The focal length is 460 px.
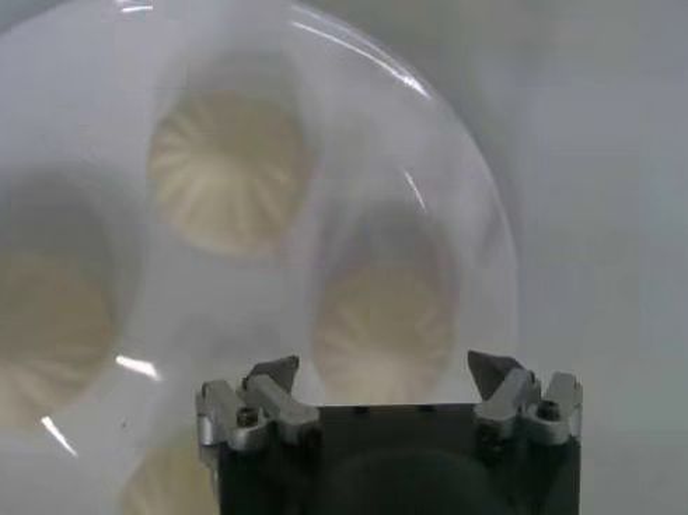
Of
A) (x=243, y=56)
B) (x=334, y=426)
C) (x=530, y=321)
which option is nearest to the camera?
(x=334, y=426)

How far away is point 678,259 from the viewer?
307 mm

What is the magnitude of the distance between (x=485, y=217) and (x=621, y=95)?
0.464ft

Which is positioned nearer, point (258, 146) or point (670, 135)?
point (258, 146)

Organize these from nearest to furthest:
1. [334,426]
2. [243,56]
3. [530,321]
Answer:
1. [334,426]
2. [243,56]
3. [530,321]

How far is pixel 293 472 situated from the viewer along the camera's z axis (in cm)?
13.5

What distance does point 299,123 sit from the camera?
0.257 meters

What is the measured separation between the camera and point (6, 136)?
0.226 metres

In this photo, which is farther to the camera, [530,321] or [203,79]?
[530,321]

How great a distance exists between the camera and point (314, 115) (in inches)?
10.12

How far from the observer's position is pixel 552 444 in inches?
5.52

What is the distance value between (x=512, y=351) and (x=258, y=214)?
0.166m

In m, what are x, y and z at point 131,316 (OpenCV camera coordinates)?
(-0.111, 0.031, 0.248)

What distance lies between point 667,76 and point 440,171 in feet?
0.625

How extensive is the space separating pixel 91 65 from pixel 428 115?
0.170 meters

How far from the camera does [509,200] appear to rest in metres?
0.286

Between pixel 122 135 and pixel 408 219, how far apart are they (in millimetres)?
158

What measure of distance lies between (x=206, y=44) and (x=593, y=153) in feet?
0.803

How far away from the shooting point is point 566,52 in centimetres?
29.4

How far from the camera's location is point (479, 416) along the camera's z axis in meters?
0.149

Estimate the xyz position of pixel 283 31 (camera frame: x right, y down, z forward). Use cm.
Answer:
(-3.1, -11.6, 24.1)

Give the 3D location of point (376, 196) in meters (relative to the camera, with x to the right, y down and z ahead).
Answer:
(0.019, -0.035, 0.266)

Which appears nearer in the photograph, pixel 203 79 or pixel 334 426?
pixel 334 426
